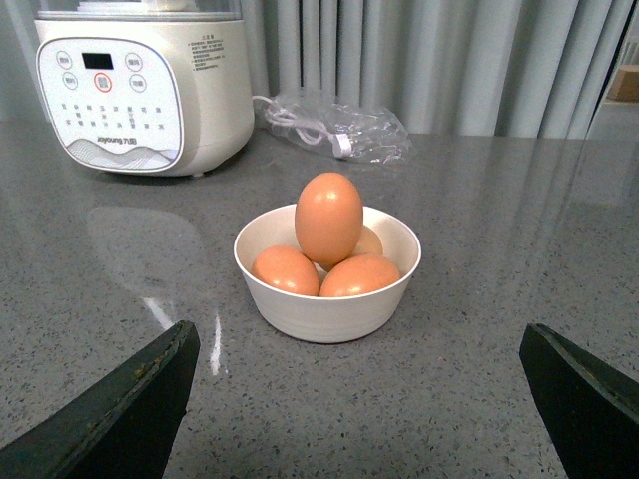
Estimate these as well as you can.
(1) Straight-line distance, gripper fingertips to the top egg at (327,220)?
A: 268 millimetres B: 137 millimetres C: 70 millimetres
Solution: B
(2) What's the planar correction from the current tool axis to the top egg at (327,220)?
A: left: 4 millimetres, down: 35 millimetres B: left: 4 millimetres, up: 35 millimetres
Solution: A
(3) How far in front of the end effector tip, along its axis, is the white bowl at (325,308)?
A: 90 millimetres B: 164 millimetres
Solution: A
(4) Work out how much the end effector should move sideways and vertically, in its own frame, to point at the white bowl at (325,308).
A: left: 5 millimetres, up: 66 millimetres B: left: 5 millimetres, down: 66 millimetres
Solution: B
